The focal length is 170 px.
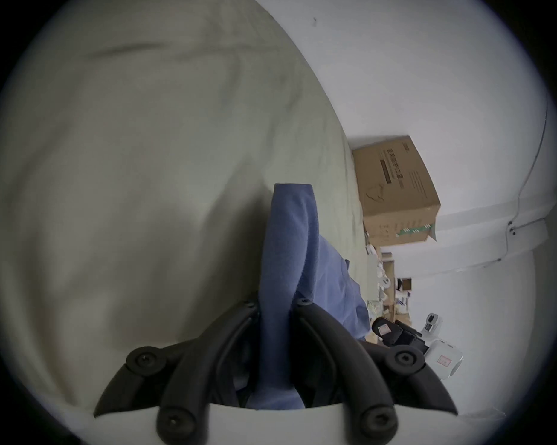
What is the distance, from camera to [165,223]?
8.5cm

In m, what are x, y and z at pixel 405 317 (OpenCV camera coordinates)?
(1.993, 1.479, 1.896)

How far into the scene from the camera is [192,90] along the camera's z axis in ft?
0.329

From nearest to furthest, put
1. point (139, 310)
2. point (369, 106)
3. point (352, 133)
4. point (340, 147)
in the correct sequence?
point (139, 310) < point (340, 147) < point (369, 106) < point (352, 133)

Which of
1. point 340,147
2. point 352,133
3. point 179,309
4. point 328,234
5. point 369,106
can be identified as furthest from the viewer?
point 352,133

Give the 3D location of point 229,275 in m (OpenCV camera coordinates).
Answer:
(-0.036, 0.040, 0.119)

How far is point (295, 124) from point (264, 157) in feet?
0.484

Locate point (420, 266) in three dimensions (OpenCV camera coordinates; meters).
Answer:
(2.528, 0.769, 2.267)

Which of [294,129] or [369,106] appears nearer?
[294,129]

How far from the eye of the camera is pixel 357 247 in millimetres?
598

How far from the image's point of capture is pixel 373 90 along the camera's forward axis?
715 mm

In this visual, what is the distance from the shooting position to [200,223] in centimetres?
10.5

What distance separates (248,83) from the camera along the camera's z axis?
167mm

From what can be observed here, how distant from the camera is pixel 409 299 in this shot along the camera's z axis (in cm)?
217.2

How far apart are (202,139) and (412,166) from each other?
120.8cm

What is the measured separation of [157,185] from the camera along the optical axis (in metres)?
0.082

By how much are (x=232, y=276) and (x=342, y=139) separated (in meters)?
0.899

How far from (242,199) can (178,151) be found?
0.214ft

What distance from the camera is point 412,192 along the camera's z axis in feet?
2.585

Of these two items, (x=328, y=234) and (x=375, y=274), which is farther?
(x=375, y=274)

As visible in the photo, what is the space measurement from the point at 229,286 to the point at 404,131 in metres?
1.415

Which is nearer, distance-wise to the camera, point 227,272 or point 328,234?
point 227,272

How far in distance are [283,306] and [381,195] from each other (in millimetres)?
1043
